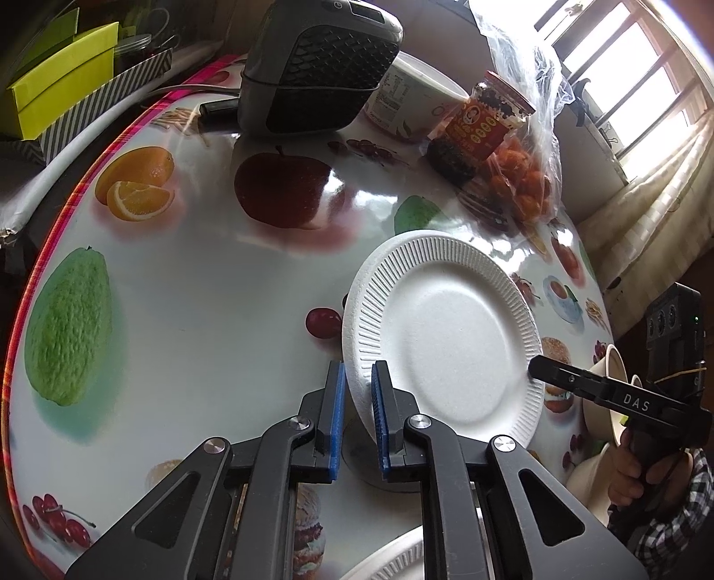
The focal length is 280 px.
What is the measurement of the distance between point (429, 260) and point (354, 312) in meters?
0.068

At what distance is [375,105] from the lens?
0.257 m

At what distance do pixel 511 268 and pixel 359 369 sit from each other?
0.721 feet

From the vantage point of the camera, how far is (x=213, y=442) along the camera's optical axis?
6.4 centimetres

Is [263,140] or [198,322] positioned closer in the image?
[198,322]

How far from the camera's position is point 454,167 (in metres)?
0.270

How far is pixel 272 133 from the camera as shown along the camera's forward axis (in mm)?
179

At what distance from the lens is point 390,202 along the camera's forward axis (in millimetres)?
216

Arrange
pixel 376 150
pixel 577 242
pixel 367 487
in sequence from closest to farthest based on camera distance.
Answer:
1. pixel 367 487
2. pixel 376 150
3. pixel 577 242

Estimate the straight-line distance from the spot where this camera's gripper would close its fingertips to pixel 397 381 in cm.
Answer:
2.6

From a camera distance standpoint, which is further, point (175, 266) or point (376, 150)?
point (376, 150)

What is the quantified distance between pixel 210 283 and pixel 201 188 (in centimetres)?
7.3

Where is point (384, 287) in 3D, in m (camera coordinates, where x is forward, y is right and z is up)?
(0.153, 0.017, 0.007)

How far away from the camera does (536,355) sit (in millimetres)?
176

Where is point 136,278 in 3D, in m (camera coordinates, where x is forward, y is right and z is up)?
(0.115, -0.119, 0.011)

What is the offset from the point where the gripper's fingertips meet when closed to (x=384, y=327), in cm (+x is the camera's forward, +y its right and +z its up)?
(1.6, 1.6, 2.0)

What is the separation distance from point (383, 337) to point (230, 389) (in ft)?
0.272

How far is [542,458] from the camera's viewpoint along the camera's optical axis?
0.571 feet

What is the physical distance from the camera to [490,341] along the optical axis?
0.577 feet

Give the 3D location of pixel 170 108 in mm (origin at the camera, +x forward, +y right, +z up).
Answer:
(169, -176, 183)

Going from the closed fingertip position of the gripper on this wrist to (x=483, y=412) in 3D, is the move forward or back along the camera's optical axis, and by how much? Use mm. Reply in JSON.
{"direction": "forward", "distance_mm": 21}

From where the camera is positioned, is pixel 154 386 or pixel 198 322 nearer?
pixel 154 386

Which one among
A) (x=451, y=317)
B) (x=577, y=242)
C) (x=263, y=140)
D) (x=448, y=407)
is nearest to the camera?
(x=448, y=407)

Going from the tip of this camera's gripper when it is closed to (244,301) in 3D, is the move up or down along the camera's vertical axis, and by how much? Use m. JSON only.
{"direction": "up", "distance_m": 0.034}

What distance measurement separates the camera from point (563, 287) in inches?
12.25

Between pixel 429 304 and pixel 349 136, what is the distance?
0.619 ft

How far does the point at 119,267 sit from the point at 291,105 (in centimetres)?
15.7
